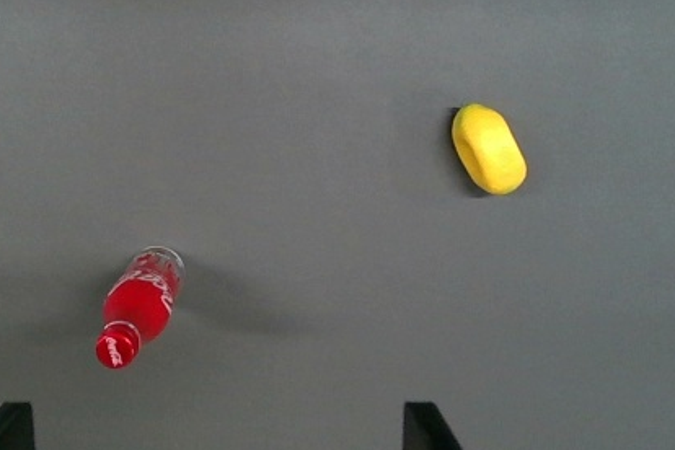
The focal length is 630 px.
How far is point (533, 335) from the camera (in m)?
0.626
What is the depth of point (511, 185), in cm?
55.8
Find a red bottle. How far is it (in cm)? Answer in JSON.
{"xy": [139, 304], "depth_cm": 47.9}
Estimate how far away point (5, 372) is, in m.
0.631
